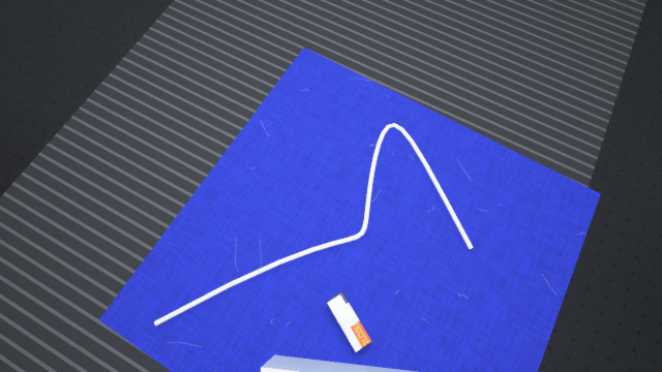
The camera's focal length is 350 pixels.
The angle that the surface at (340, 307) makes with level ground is 0 degrees.
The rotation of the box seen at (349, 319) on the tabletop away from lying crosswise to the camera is 58 degrees.
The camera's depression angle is 71 degrees.
